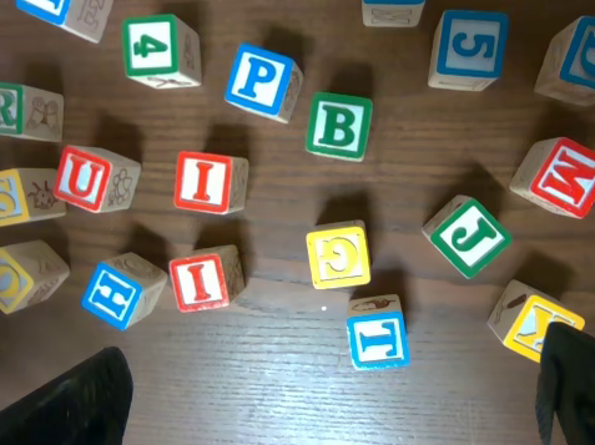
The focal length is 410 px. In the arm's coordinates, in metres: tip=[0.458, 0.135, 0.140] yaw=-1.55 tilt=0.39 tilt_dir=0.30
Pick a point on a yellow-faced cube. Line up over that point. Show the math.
Yellow-faced cube: pixel (336, 241)
Where the gripper would land: (349, 277)
Error right in the image ≈ -0.007 m
Error up in the image ≈ 0.019 m
Image right, in the arm's axes = (cos(yaw), sin(yaw)) = (cos(-1.55), sin(-1.55)) = (0.021, -1.000)
Image up, in the arm's axes = (-sin(yaw), cos(yaw)) = (1.000, 0.021)
Move = error right · image right + error up · image up = -0.007 · (0.021, -1.000) + 0.019 · (1.000, 0.021) = (0.019, 0.007) m
Target = tip + move = (0.458, 0.135) + (0.019, 0.007) = (0.477, 0.142) m
Distance to move = √(0.019² + 0.007²) = 0.02025 m
Lined up already (within 0.02 m)? 0.02025 ≥ 0.02, so no
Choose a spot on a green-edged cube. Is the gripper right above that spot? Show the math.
Green-edged cube: pixel (339, 126)
Where the gripper would land: (349, 277)
Error right in the image ≈ -0.004 m
Error up in the image ≈ 0.077 m
Image right, in the arm's axes = (cos(yaw), sin(yaw)) = (cos(-1.55), sin(-1.55)) = (0.021, -1.000)
Image up, in the arm's axes = (-sin(yaw), cos(yaw)) = (1.000, 0.021)
Move = error right · image right + error up · image up = -0.004 · (0.021, -1.000) + 0.077 · (1.000, 0.021) = (0.077, 0.006) m
Target = tip + move = (0.458, 0.135) + (0.077, 0.006) = (0.535, 0.141) m
Distance to move = √(0.077² + 0.006²) = 0.077 m
Lined up (within 0.02 m)? 0.077 ≥ 0.02, so no
